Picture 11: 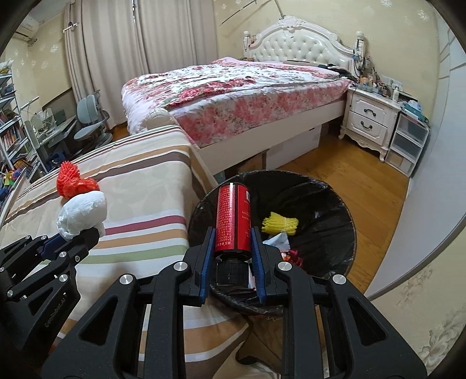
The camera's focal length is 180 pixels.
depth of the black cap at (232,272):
9.7 centimetres.
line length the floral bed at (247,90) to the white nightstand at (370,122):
120.2 centimetres.
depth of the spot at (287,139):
106.6 centimetres.
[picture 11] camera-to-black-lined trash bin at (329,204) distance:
29.2 centimetres.
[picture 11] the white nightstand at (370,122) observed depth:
114.9 centimetres.
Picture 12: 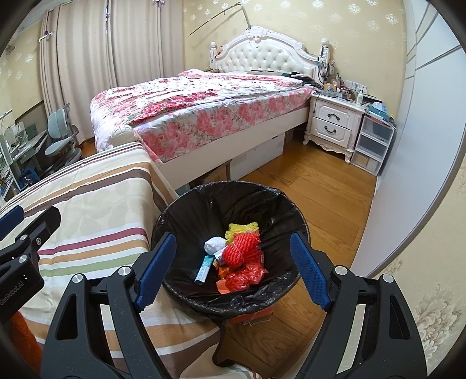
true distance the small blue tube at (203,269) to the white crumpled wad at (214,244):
6.2 centimetres.
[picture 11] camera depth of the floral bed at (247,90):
73.4 centimetres.
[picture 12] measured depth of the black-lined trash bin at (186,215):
35.4 centimetres.
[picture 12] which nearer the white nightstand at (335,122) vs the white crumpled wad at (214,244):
The white crumpled wad.
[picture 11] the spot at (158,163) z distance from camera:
28.7 centimetres.
